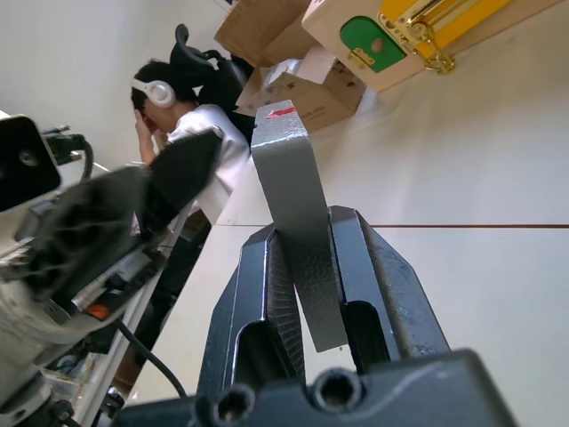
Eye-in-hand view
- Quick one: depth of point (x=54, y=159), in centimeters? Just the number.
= 16.4
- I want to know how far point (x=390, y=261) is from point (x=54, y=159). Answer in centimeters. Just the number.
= 16.5
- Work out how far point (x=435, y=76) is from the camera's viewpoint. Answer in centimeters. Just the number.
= 37.1
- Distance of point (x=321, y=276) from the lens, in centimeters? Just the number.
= 9.5
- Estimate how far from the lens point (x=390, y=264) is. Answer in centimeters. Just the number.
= 7.0
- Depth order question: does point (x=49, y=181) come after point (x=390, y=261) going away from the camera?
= yes
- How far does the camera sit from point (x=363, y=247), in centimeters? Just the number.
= 7.4
